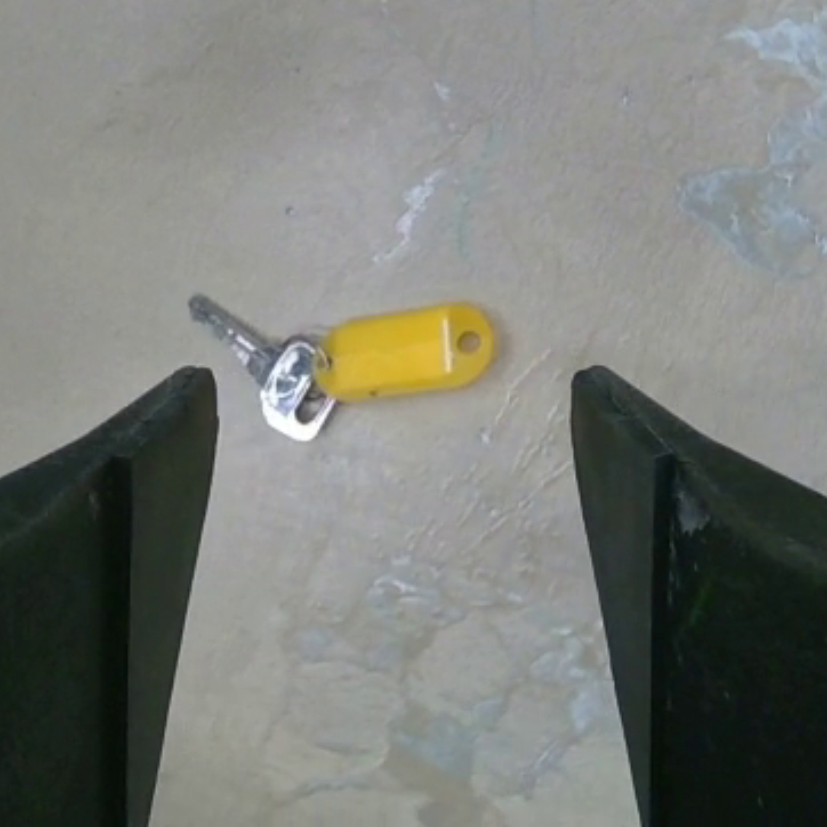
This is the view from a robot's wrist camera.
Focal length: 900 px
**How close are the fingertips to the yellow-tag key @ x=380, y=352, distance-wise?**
8.3 cm

